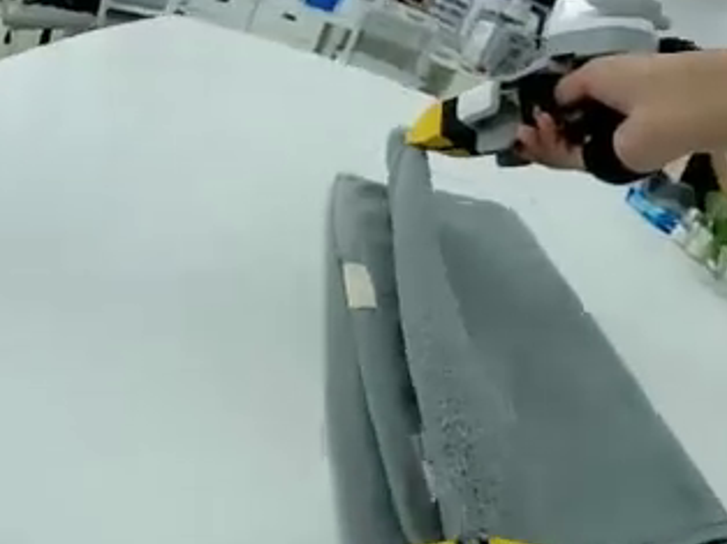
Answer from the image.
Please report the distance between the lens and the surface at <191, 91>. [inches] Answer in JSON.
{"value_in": 19.0}

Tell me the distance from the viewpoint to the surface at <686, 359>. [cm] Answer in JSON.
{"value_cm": 37.0}

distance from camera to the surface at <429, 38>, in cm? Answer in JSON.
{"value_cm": 262.3}

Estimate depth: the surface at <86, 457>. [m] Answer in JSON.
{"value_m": 0.133}

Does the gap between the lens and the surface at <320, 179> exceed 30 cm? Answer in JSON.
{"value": true}

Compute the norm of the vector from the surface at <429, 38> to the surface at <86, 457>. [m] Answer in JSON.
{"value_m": 2.895}

